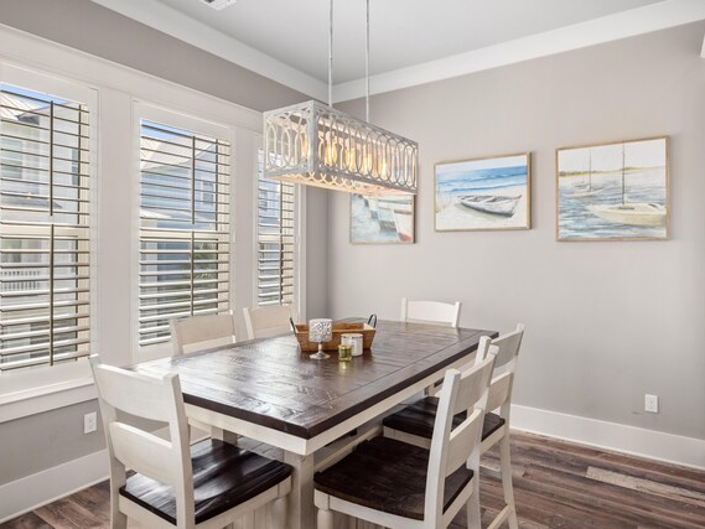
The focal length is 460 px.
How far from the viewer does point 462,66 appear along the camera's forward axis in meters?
3.60

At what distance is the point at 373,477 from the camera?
1.56m

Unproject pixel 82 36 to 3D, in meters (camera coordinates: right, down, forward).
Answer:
(-1.46, -1.23, 2.49)

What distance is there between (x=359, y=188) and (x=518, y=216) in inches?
58.0

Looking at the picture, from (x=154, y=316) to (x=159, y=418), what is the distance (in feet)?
5.63

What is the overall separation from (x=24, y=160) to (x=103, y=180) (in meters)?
0.40

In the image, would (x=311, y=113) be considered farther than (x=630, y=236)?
No

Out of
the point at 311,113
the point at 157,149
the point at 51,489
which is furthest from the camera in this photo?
the point at 157,149

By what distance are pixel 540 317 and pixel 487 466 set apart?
1.13 meters

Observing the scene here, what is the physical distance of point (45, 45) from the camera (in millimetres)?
2327

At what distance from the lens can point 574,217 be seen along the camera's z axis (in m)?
3.17

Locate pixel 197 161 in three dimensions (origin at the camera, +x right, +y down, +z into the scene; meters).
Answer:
(-1.03, -0.68, 3.07)

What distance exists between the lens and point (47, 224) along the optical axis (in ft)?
7.61

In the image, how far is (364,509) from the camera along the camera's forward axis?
1.45 m

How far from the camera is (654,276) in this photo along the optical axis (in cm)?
294

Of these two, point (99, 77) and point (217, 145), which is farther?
point (217, 145)

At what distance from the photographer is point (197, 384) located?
65.3 inches

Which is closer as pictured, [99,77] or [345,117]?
[345,117]

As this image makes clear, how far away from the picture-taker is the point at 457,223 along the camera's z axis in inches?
143

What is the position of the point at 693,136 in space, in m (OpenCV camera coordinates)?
(2.05, -0.77, 2.82)

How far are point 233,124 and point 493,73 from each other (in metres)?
1.96

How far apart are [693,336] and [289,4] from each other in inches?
125

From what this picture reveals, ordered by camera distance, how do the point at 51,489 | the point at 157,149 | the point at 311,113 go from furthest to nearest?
the point at 157,149
the point at 51,489
the point at 311,113
